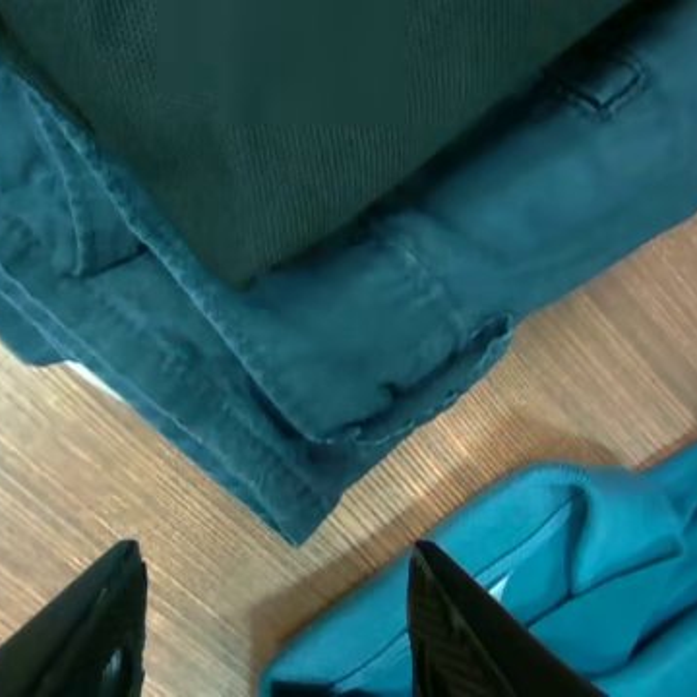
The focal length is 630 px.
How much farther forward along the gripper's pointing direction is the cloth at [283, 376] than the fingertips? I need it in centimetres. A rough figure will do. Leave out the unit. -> 4
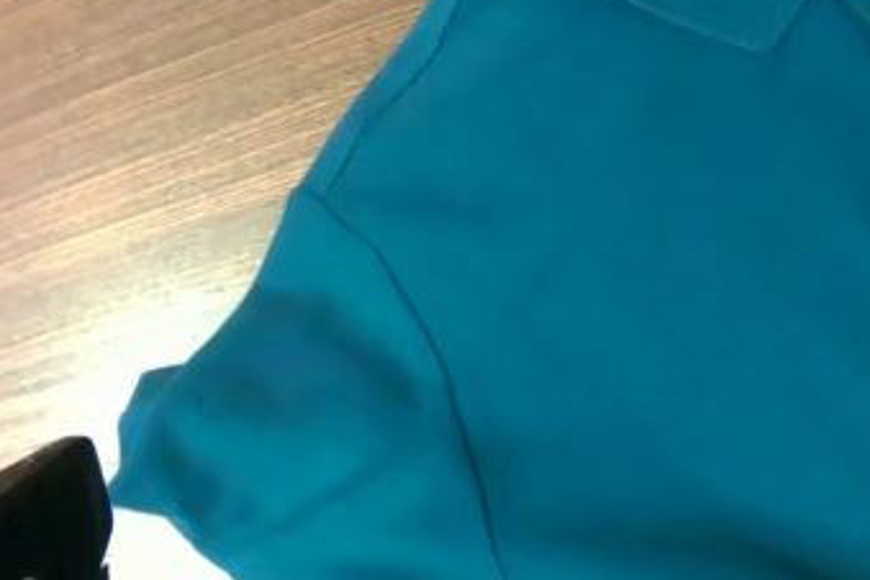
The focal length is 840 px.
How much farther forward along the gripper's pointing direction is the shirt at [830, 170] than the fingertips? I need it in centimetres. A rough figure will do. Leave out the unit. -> 19
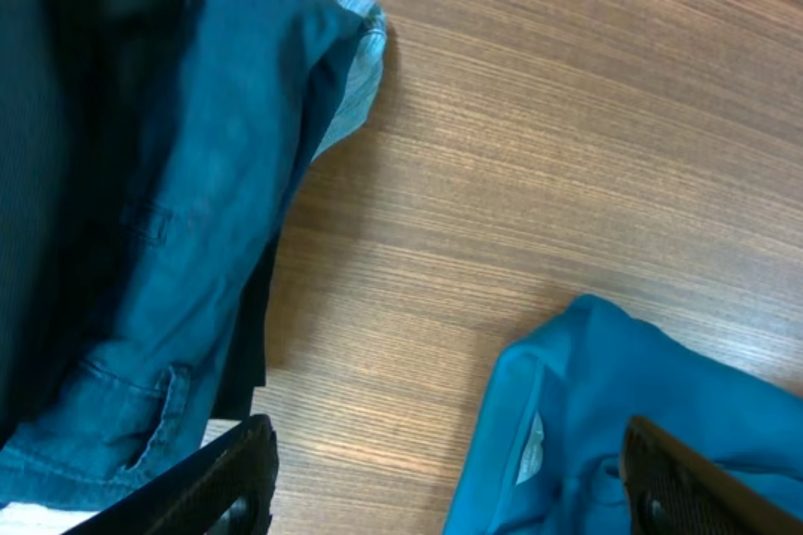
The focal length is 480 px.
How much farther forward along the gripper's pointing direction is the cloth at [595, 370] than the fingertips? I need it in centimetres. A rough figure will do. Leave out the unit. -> 17
